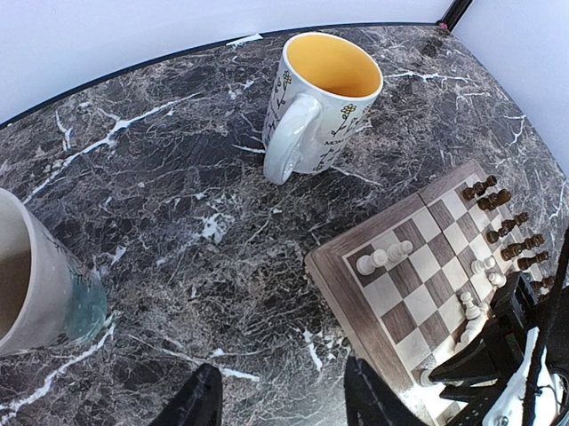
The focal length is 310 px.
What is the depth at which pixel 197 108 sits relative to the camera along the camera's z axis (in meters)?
0.33

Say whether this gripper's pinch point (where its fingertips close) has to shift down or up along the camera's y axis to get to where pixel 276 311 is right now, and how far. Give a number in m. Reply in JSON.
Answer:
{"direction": "down", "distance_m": 0.031}

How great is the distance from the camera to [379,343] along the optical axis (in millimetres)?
238

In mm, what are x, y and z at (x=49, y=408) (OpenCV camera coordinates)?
(-202, 173, 179)

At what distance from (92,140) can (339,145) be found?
0.26 metres

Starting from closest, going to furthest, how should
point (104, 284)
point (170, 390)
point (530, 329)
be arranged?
point (530, 329), point (170, 390), point (104, 284)

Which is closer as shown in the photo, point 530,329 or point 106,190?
point 530,329

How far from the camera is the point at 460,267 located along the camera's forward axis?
0.28 meters

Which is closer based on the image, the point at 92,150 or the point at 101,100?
the point at 92,150

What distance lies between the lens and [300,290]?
0.883 ft

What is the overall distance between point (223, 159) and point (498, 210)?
0.35 m

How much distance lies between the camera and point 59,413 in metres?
0.18

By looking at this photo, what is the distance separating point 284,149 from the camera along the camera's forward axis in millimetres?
218

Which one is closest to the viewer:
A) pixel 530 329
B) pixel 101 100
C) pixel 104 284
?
pixel 530 329

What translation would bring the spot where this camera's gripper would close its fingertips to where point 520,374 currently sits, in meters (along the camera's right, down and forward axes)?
(0.141, 0.040, 0.030)

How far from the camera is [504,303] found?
0.14m

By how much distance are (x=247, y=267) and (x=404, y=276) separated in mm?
147

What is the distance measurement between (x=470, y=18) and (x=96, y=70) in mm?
847

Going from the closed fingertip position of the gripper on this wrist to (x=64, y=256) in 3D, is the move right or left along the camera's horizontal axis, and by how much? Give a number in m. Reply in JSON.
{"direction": "left", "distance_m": 0.131}

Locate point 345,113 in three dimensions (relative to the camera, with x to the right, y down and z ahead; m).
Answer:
(0.053, -0.078, 0.224)

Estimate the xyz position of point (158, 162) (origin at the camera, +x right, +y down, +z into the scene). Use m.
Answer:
(-0.120, -0.052, 0.292)

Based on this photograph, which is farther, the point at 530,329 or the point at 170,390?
the point at 170,390

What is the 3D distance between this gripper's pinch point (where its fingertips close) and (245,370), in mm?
163

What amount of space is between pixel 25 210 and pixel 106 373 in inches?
6.47

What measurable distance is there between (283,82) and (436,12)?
2.171ft

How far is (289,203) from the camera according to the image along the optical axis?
302 mm

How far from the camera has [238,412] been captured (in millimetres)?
217
